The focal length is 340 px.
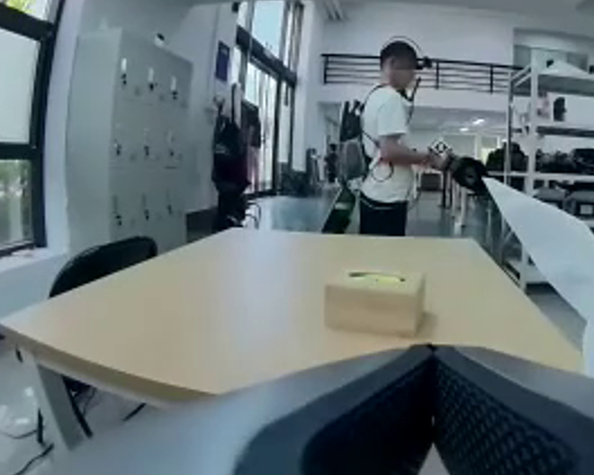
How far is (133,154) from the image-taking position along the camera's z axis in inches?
90.68

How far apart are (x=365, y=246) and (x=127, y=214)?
1.804m

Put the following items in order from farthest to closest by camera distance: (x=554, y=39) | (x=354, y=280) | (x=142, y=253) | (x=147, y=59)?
(x=554, y=39), (x=147, y=59), (x=142, y=253), (x=354, y=280)

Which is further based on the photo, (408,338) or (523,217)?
(408,338)

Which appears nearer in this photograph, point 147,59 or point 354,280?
point 354,280

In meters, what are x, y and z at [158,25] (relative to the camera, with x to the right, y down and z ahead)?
(-1.326, -1.743, 2.758)

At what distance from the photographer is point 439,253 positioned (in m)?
1.021

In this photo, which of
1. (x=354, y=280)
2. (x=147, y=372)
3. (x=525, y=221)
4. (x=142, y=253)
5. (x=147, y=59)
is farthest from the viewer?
(x=147, y=59)

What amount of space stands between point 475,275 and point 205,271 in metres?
0.677

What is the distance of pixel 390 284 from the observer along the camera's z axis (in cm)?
54.5

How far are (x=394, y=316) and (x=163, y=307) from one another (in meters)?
0.437

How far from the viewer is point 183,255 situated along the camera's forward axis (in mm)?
1035

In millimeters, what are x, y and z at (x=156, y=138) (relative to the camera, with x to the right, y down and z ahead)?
(-1033, -669, 2486)

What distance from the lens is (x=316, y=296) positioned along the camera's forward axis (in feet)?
2.422

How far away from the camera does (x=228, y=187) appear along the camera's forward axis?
3.503m

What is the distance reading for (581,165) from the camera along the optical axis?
1.923 metres

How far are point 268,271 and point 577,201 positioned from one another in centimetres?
248.3

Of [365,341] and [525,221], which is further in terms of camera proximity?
[365,341]

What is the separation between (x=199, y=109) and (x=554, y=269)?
12.847 feet

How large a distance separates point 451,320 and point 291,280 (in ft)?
1.299

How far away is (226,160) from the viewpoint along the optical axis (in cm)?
340.6

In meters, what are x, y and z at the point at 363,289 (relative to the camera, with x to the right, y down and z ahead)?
(0.103, 0.085, 0.550)

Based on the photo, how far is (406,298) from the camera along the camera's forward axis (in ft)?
1.706
